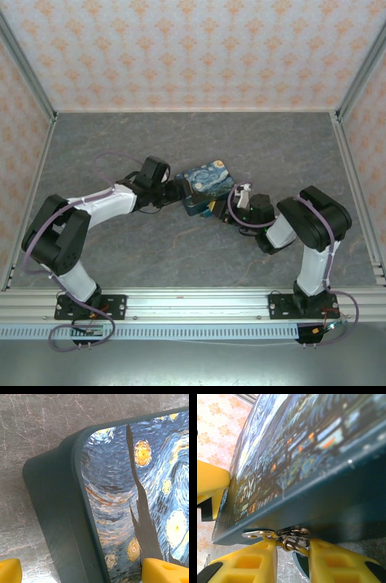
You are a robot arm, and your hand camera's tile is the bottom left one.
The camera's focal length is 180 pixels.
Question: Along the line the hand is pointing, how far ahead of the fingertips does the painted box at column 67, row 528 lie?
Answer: Around 6 mm.

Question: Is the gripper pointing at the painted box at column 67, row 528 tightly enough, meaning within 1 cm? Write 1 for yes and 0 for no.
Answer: 0

